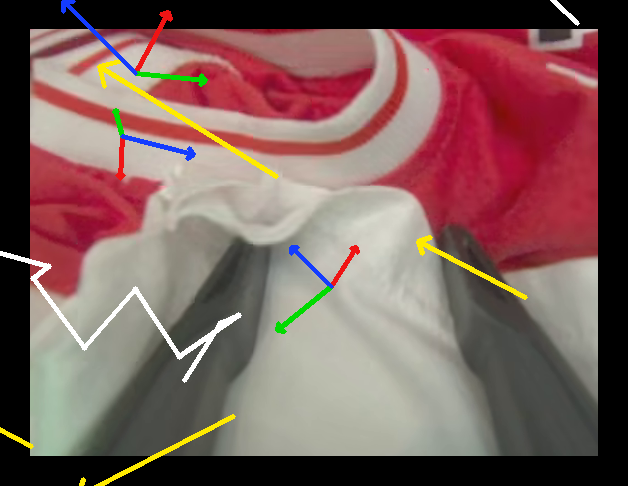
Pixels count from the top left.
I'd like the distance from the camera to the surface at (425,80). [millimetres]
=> 98
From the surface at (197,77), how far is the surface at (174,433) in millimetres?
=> 83
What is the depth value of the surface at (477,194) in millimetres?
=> 100
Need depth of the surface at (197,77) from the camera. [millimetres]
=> 113
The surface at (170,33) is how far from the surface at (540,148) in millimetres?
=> 96
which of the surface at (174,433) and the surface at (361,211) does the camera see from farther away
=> surface at (361,211)
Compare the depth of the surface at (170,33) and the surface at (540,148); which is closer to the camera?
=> surface at (540,148)
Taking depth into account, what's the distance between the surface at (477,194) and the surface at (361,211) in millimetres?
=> 28
